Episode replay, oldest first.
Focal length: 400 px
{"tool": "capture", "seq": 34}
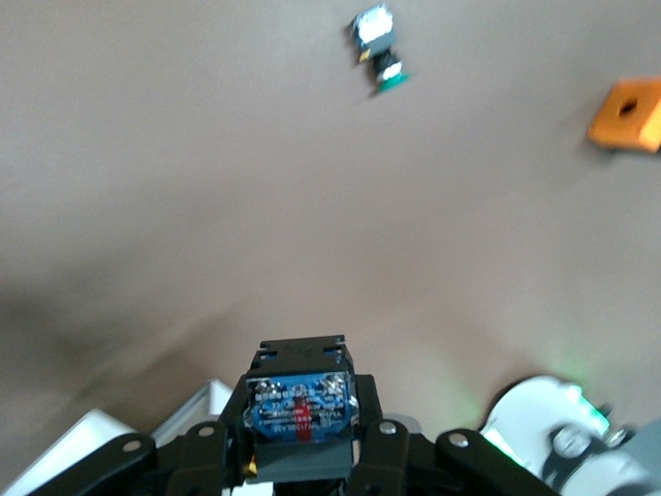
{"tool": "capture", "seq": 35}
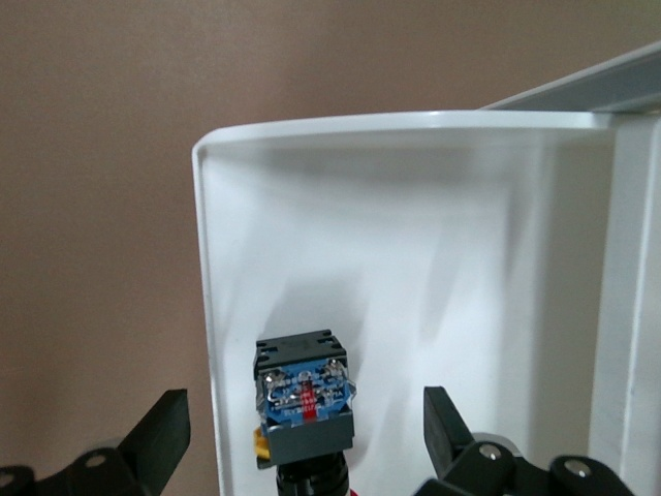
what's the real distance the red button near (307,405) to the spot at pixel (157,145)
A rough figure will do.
The distance of the red button near (307,405) from the spot at pixel (157,145) is about 9 inches.
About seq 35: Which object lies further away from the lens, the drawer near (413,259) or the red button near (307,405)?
Seen from the camera, of the drawer near (413,259) and the red button near (307,405) the further one is the drawer.
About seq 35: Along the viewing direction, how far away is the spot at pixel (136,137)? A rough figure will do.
The camera sees the spot at pixel (136,137) at a depth of 11 inches.
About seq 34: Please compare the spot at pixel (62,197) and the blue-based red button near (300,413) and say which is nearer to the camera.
In the depth comparison of the spot at pixel (62,197) and the blue-based red button near (300,413), the closer one is the blue-based red button near (300,413).
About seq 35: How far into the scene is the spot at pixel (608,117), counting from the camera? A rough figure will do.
The image puts the spot at pixel (608,117) at a depth of 5 inches.
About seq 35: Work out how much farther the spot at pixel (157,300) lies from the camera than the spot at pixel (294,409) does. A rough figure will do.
The spot at pixel (157,300) sits deeper in the scene than the spot at pixel (294,409), by 6 inches.
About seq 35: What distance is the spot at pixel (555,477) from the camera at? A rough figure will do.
Along the camera's viewing axis, the spot at pixel (555,477) is 4 inches out.
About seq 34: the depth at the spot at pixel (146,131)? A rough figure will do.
The distance from the camera to the spot at pixel (146,131) is 16 inches.
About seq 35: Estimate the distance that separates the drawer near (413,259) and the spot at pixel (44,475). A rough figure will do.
The real-world distance between the drawer near (413,259) and the spot at pixel (44,475) is approximately 13 inches.
